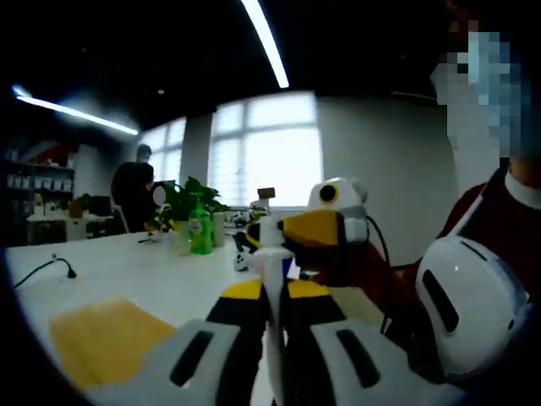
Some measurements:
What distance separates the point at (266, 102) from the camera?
8.3 ft

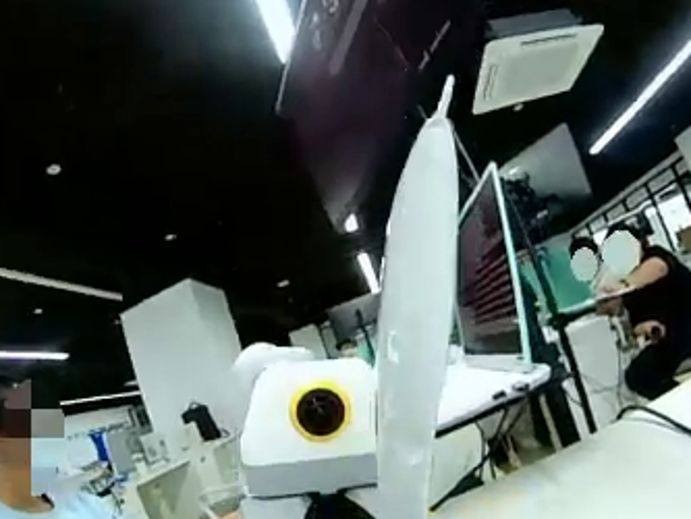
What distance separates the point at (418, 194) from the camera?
0.2 ft

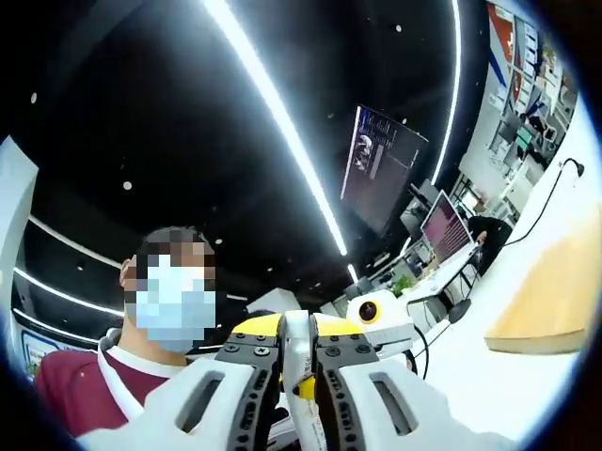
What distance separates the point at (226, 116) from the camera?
5.8 ft

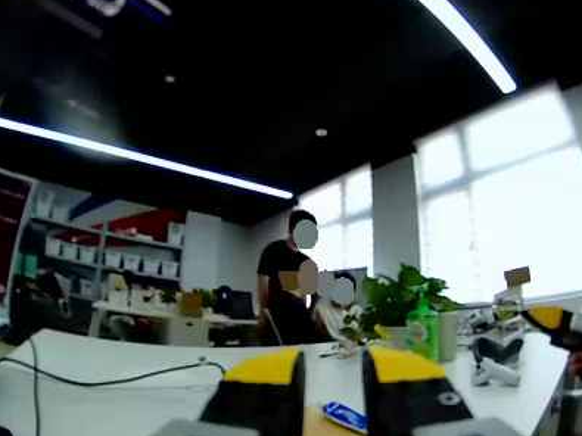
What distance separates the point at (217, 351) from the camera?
3.7 ft

